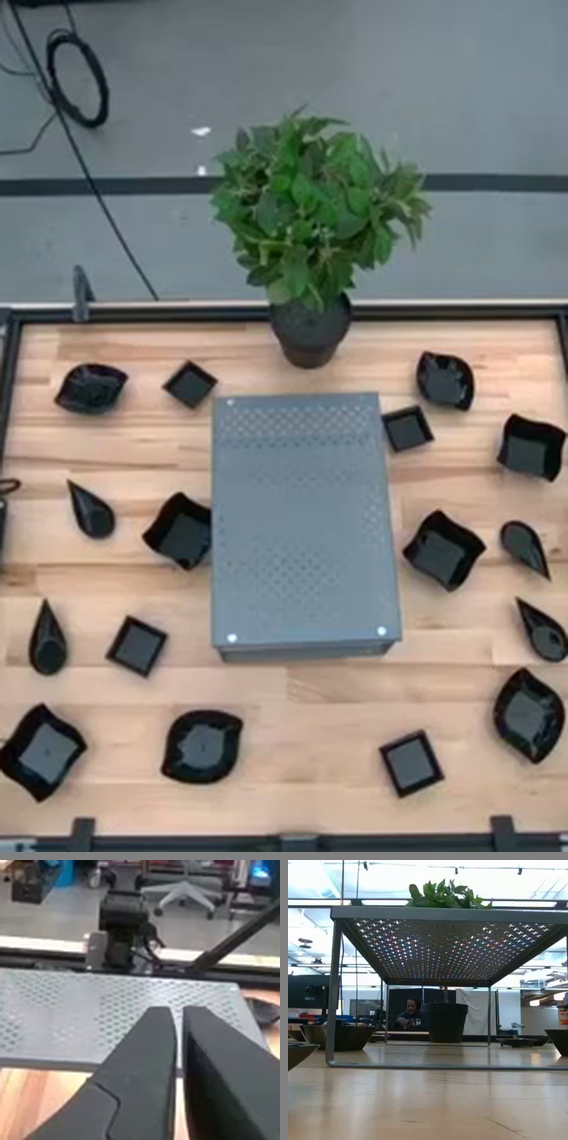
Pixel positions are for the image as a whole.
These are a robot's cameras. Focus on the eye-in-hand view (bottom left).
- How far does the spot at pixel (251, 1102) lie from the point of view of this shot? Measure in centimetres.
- 7.2 centimetres.
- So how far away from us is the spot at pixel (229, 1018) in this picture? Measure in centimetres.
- 70.8 centimetres.
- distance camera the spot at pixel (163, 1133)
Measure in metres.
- 0.066 metres.
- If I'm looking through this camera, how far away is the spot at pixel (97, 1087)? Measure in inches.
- 2.9 inches.
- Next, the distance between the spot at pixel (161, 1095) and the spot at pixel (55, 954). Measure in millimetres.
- 1086 millimetres.
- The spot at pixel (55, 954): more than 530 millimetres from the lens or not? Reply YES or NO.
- YES.
